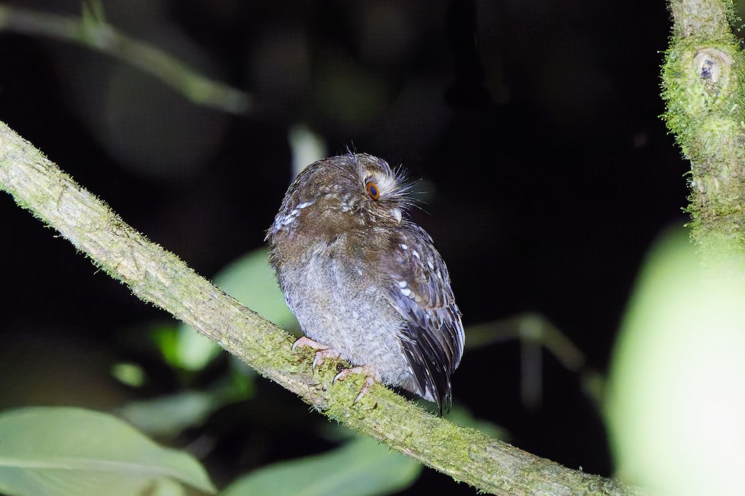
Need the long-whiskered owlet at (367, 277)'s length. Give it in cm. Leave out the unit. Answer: 13.3
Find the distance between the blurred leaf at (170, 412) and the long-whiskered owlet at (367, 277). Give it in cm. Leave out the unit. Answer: 15.5
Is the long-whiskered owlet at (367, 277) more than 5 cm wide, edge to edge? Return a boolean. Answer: true
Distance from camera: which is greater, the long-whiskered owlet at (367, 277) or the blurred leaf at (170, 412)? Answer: blurred leaf
